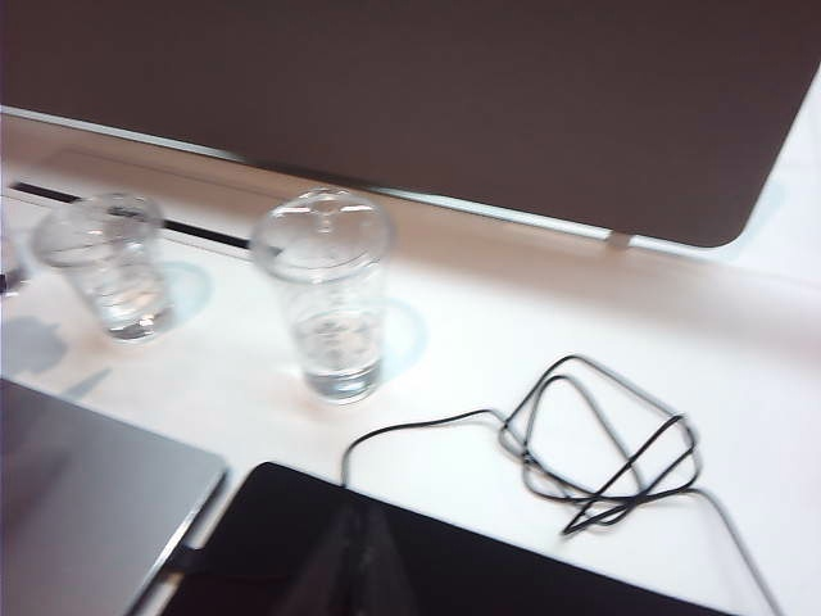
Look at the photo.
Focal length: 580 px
The laptop at 90,488: still ahead of the fingertips after they advance 40cm in the direction they face? -> no
What's the lateral misalignment of the coffee cup at 109,263 relative to the jaws? Tell me briefly. -> Maybe 23.4cm to the left.
how far ahead of the gripper tips is the coffee cup at 109,263 along its axis
Tell me briefly. -> 33.2cm forward.
If the gripper were to line up with the laptop at 90,488, would it shift left or right? Tell me briefly. -> I'm going with left.
